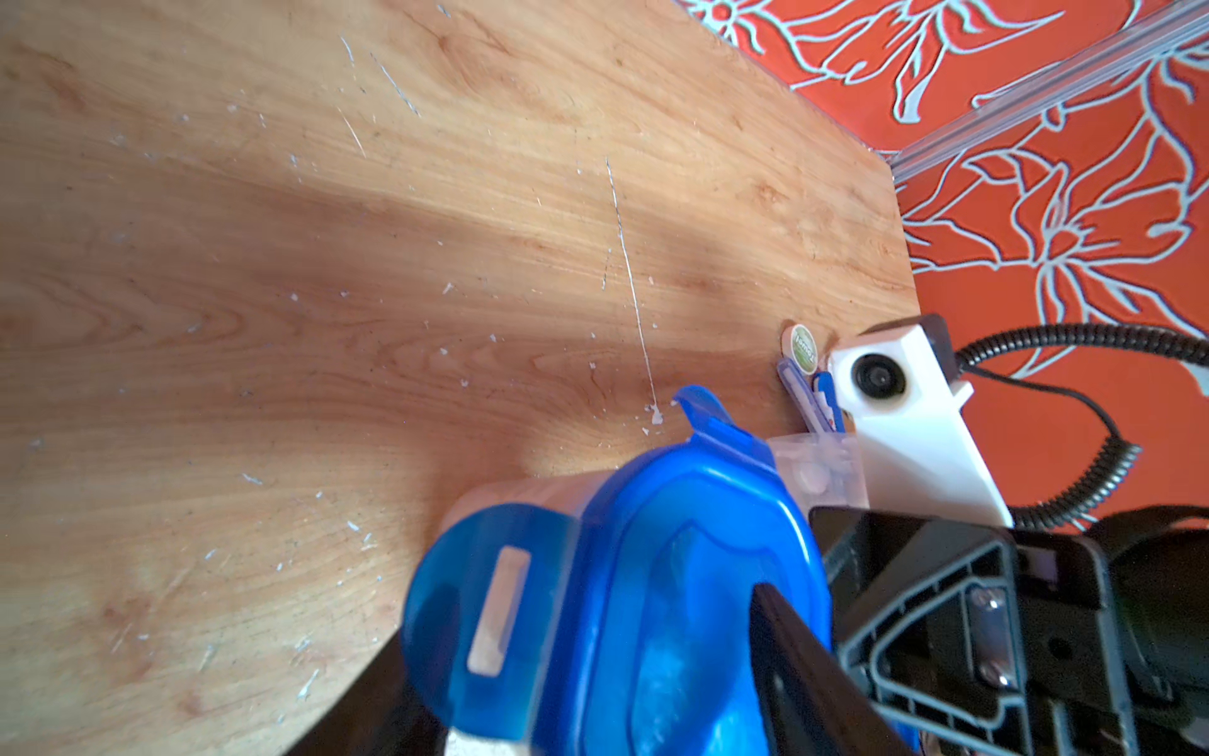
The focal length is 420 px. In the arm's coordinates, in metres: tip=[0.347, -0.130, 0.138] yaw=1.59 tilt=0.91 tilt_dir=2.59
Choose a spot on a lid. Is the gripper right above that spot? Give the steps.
Lid: pixel (614, 668)
Going straight down, the gripper lands at: (611, 605)
Error right in the picture ≈ -0.010 m
Error up in the picture ≈ -0.005 m
Picture right, in the arm's axes = (cos(yaw), sin(yaw)) = (cos(1.59), sin(1.59)) = (-0.019, 1.000)
Picture up, in the arm's axes = (-sin(yaw), cos(yaw)) = (-1.000, -0.019)
Move = error right * picture right + error up * picture up = -0.010 * (-0.019, 1.000) + (-0.005) * (-1.000, -0.019) = (0.005, -0.010) m
Target = tip + move = (0.347, -0.130) + (0.005, -0.010) = (0.352, -0.140) m
Length of the move = sqrt(0.005^2 + (-0.010)^2) = 0.011 m
Lined up (within 0.02 m)? 0.011 < 0.02, so yes
